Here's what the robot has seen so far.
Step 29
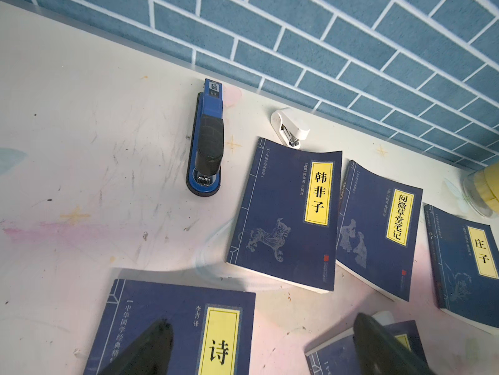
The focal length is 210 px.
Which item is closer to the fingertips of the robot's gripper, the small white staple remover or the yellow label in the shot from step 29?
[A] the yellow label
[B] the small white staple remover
A
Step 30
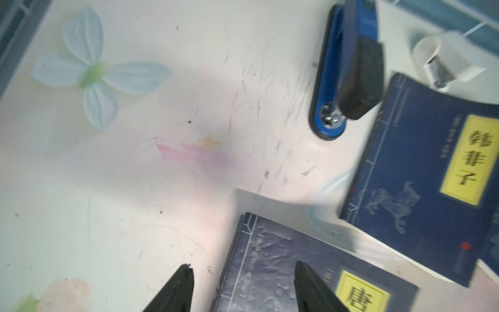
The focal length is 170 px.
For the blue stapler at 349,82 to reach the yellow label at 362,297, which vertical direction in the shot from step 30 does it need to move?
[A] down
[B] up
A
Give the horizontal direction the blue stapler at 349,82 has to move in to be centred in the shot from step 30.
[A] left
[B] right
A
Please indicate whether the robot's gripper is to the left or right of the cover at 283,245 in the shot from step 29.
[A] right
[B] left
B
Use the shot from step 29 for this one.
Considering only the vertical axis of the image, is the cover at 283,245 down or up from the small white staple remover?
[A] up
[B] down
B
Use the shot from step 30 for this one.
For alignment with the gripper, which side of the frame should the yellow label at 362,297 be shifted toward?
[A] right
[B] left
B
